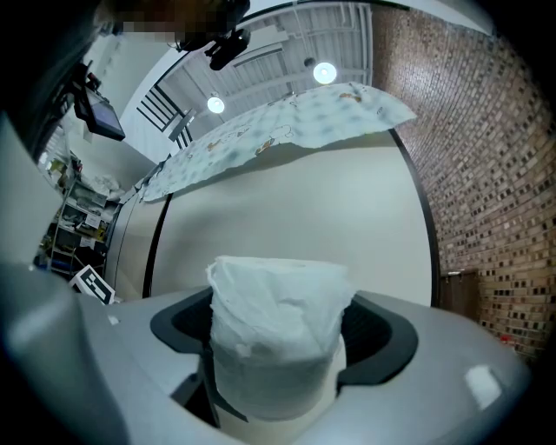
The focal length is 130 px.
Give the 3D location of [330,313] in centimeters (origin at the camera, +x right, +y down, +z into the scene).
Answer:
(3.8, 6.6, 8.0)

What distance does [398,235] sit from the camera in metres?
0.163

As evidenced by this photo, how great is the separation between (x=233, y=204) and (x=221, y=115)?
4.078 metres

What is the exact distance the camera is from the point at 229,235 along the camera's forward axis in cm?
29.7

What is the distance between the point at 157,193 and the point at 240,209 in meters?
0.674

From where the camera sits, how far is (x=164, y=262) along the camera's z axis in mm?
391

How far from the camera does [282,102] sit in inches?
16.86

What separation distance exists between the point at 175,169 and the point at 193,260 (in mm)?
610

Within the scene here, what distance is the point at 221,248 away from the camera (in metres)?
0.294

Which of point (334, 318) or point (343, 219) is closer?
point (334, 318)

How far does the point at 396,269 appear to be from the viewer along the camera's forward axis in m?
0.149

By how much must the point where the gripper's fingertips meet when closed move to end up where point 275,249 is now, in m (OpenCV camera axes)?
(0.003, -0.001, 0.133)

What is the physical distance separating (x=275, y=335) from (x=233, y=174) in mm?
397

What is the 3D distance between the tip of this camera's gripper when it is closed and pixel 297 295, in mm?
33

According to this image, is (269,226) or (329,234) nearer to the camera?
(329,234)

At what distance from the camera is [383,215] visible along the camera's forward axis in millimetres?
182

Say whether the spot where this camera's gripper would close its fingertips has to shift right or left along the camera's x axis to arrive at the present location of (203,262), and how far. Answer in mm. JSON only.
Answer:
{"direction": "left", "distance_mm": 184}

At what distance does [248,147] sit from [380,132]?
362 mm

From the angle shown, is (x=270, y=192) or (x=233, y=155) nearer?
(x=270, y=192)

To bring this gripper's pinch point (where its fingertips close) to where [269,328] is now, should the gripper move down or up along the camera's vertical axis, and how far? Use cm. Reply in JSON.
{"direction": "down", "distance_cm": 1.9}

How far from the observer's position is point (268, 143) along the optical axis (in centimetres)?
29.1

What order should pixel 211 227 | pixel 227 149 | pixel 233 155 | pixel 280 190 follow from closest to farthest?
1. pixel 280 190
2. pixel 211 227
3. pixel 233 155
4. pixel 227 149

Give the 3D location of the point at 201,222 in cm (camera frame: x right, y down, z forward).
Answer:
(-22.7, 0.3, 36.0)

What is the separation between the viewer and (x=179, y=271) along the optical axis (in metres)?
0.337

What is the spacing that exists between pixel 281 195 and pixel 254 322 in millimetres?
237

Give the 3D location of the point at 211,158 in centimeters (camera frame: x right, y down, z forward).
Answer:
(-26.5, -25.2, 46.2)

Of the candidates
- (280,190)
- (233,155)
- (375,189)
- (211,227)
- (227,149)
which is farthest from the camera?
(227,149)
